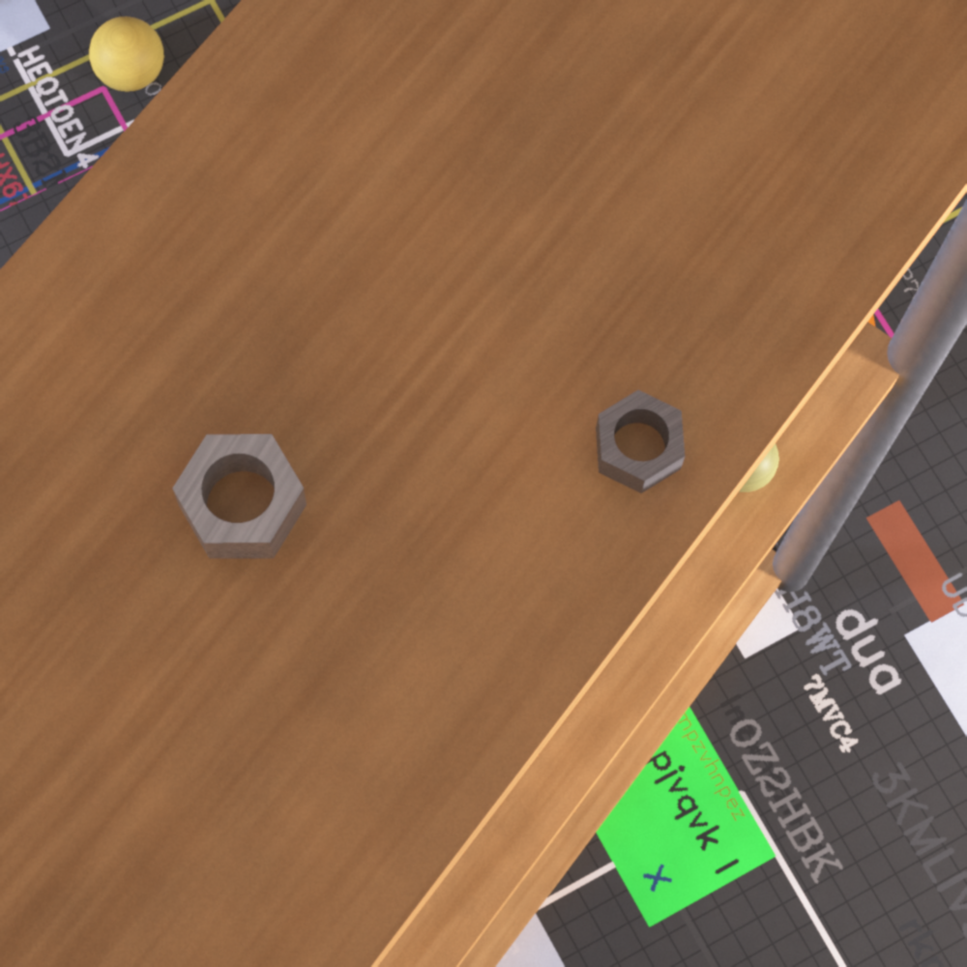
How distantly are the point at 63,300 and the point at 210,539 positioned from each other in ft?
0.246

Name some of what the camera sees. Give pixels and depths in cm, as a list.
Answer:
- ball (126,53): 121.5 cm

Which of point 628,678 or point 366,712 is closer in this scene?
point 366,712

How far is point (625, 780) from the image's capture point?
1.128 metres

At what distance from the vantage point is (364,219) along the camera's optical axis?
1.807ft

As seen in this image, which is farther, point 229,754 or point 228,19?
point 228,19

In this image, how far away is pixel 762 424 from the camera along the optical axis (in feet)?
1.763

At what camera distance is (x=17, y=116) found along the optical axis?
4.082ft

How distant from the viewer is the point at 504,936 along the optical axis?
43.47 inches

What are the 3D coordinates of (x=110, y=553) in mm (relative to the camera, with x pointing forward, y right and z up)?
(524, -86, -16)

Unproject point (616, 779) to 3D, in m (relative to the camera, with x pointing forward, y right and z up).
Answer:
(1.128, 0.066, -0.147)

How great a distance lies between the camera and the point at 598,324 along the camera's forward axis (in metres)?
0.544

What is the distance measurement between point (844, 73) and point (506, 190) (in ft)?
0.296

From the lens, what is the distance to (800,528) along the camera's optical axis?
1083mm

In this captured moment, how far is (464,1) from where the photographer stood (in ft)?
1.866

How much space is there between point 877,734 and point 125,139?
27.36 inches

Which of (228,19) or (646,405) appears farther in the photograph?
(228,19)

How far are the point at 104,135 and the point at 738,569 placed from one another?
0.545 m
